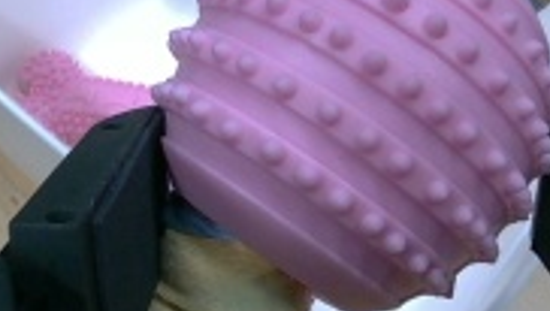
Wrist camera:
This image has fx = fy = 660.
Query: If I'm looking through this camera, how far away is the spot at pixel 488,52? In centimetres, please. Digits only.
Result: 7.8
Query: Distance from camera to the spot at pixel 352,170: does it exceed 3.8cm? Reply YES or NO.
Result: YES
Query: Would you say the spot at pixel 279,179 lies more than 20cm from where the camera is? Reply YES or NO.
Result: NO
Query: i need the depth for the spot at pixel 460,107
In centimetres, please. Digits only.
Result: 7.7
